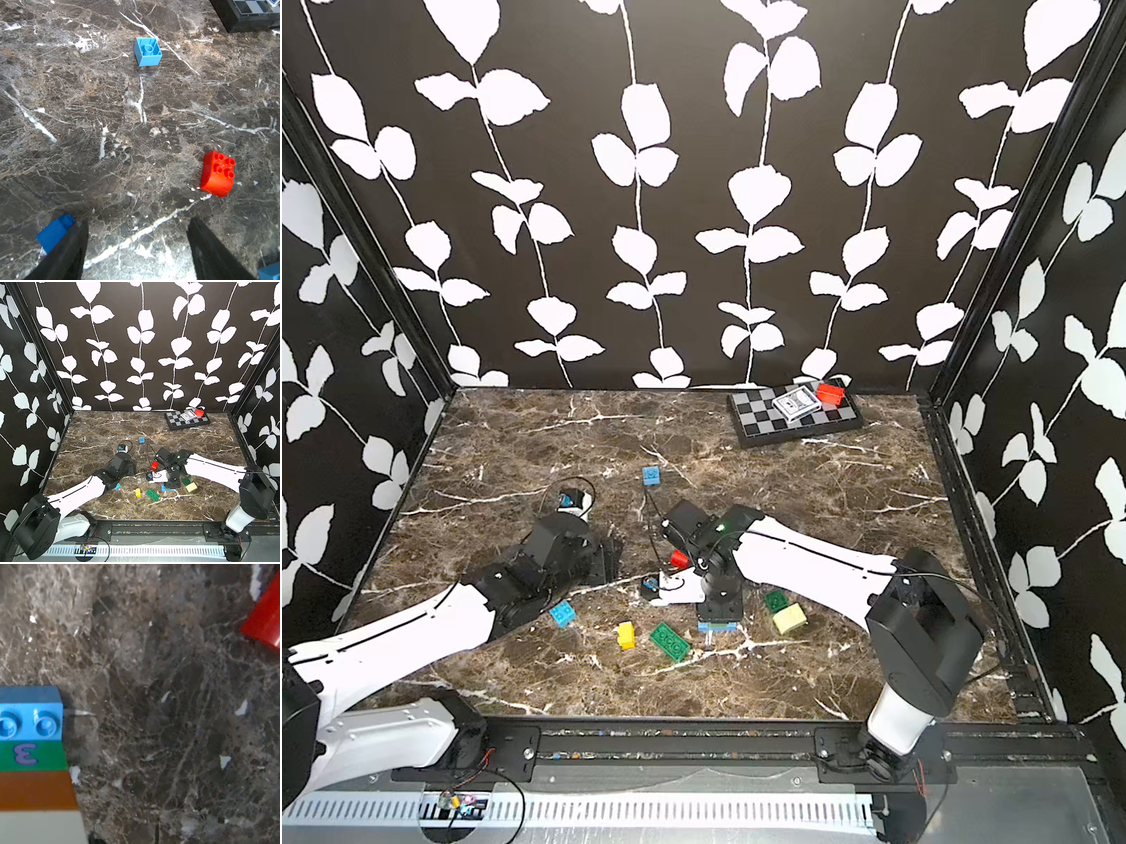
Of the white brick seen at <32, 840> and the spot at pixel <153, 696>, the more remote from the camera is the spot at pixel <153, 696>.
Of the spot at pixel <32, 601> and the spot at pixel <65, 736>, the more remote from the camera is the spot at pixel <65, 736>.
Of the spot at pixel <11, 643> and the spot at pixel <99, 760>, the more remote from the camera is the spot at pixel <99, 760>.
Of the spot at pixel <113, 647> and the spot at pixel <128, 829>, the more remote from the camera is the spot at pixel <128, 829>.
